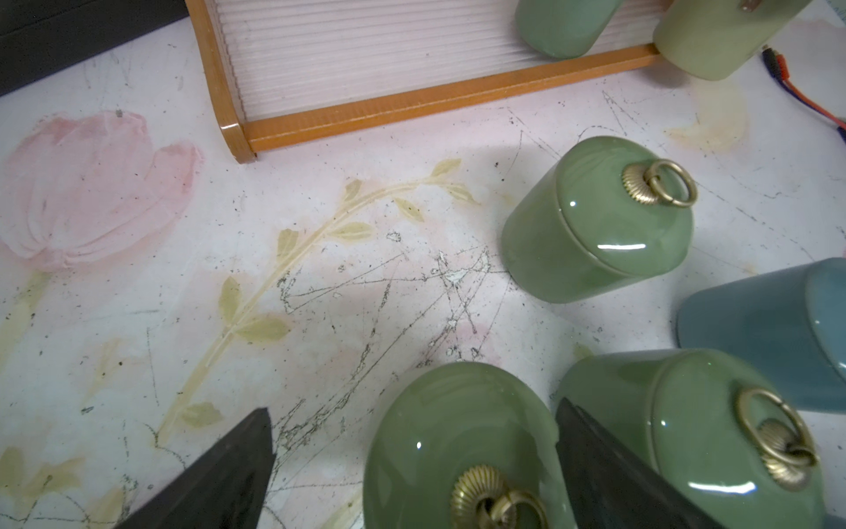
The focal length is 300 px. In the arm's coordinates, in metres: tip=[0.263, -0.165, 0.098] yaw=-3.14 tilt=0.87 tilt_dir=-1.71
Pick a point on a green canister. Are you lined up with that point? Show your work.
Green canister: at (458, 440)
Going straight down, the gripper lands at: (415, 423)
Offset right in the picture ≈ 0.013 m
Offset up in the picture ≈ -0.005 m
Picture right, in the arm's axes = (cos(yaw), sin(yaw)) = (cos(-3.14), sin(-3.14)) = (-1.000, -0.002)
Picture up, in the arm's axes = (-sin(yaw), cos(yaw)) = (0.002, -1.000)
Move = offset right × picture right + offset up × picture up = 0.013 × (-1.000, -0.002) + (-0.005) × (0.002, -1.000) = (-0.013, 0.005) m
Goal = tip + move = (0.263, -0.165) + (-0.013, 0.005) = (0.250, -0.160) m
Distance to move = √((-0.013)² + 0.005²) = 0.014 m
Lined up (within 0.02 m)? 0.014 < 0.02, so yes
